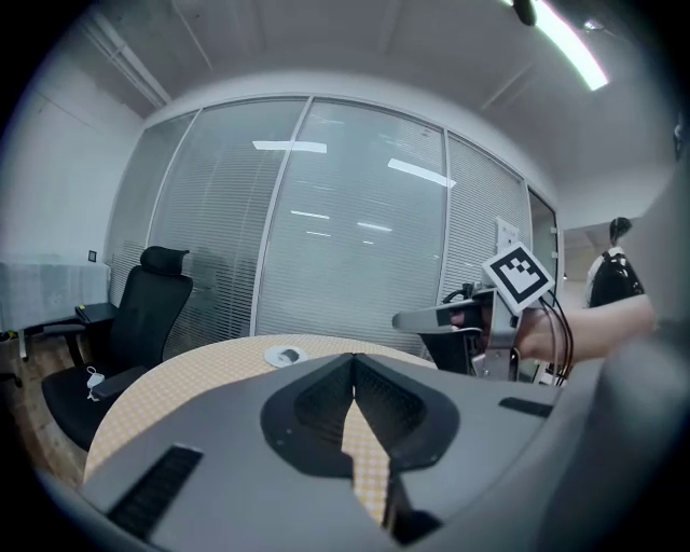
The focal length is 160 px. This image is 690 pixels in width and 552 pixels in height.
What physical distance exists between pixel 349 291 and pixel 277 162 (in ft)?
3.039

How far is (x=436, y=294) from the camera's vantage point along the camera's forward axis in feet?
3.126

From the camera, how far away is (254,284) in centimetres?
84.7

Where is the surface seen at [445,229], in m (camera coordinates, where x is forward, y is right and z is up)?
(0.948, 0.651, 0.304)

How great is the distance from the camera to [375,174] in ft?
2.989

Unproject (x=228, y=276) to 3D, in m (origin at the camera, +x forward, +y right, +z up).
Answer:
(0.854, -0.711, -0.007)

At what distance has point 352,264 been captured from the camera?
0.906 metres

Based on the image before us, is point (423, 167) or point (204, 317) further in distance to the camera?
point (423, 167)

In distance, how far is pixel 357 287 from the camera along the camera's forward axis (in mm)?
911

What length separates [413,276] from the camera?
939 mm

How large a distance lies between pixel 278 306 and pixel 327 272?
340 millimetres

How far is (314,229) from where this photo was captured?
0.886 m

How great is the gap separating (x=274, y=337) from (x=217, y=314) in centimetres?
52.9

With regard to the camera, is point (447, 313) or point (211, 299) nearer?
point (447, 313)

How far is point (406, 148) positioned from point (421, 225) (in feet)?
1.913

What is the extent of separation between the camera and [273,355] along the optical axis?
50.0cm

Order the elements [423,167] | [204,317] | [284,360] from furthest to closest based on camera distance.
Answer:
[423,167] > [204,317] > [284,360]

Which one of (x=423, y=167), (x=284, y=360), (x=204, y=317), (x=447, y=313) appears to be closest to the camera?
(x=447, y=313)

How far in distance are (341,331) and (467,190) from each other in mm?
1344

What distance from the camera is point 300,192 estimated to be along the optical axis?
876 mm

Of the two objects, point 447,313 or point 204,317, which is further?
point 204,317

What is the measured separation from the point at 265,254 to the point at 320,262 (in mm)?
319

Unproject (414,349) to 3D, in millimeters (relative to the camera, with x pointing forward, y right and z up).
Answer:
(948, 438, -480)
